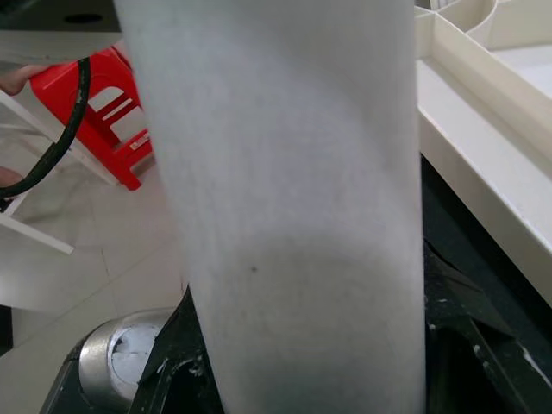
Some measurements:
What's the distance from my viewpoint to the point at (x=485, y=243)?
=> 195 millimeters
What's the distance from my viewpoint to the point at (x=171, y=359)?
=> 62 millimeters
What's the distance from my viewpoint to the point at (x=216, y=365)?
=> 60 millimeters
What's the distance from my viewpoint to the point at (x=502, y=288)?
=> 180 millimeters
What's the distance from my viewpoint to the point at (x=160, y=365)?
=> 62 millimeters
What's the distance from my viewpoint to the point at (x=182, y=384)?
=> 60 millimeters
